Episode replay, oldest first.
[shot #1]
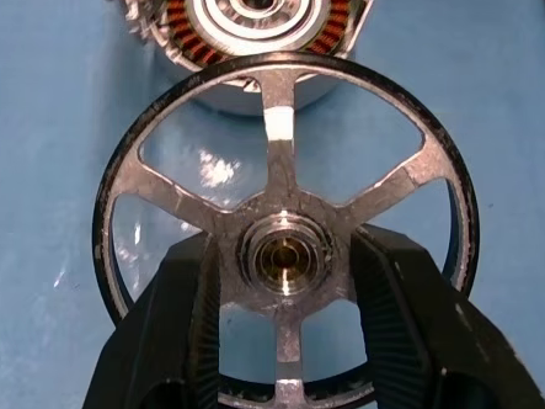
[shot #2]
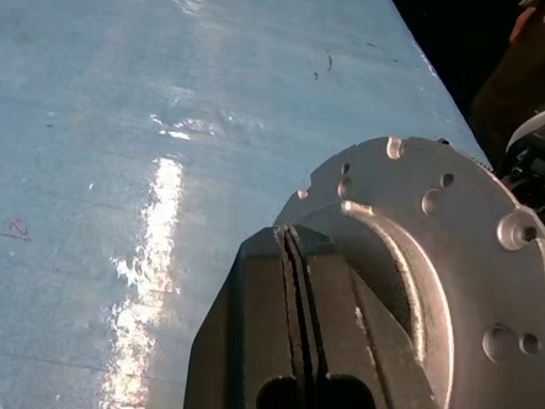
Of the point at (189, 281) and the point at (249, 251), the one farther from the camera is the point at (189, 281).
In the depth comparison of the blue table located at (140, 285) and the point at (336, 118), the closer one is the blue table located at (140, 285).
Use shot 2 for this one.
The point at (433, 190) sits 0.11 m from the camera.
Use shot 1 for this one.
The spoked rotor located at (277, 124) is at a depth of 0.09 m.
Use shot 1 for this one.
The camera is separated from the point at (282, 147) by 0.09 m.
